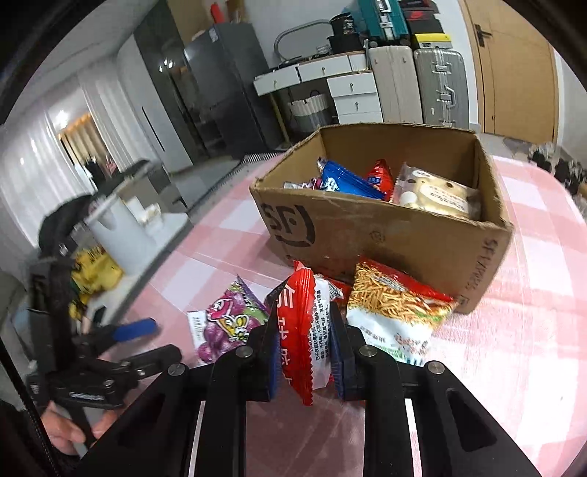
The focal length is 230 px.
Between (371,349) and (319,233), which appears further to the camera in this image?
(319,233)

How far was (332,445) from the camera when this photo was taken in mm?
110

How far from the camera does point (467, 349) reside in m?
0.124

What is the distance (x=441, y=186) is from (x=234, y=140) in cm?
223.8

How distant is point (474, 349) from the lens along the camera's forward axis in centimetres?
12.2

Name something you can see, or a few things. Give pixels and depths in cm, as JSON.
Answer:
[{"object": "open cardboard box", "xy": [385, 235], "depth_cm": 12.3}, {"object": "noodle snack bag", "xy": [396, 308], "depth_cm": 12.1}, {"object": "blue packet", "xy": [348, 180], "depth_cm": 17.9}, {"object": "purple grape candy bag", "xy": [227, 323], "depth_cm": 16.4}]

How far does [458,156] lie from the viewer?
0.574 ft

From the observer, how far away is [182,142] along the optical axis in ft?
7.533

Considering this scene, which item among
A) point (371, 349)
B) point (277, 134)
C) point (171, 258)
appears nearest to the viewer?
point (371, 349)

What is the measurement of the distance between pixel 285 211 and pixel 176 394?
126 millimetres

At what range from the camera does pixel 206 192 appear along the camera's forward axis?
5.942ft

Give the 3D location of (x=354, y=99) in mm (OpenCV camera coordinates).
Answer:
(360, -1110, 1306)

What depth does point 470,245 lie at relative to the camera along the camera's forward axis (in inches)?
3.62

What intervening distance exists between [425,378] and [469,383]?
0.101m

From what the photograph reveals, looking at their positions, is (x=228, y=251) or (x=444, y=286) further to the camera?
(x=228, y=251)

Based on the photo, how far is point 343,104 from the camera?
4.497 feet

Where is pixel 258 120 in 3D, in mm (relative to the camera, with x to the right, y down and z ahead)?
(-401, -1185, 1716)

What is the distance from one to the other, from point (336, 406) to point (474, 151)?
0.257 meters
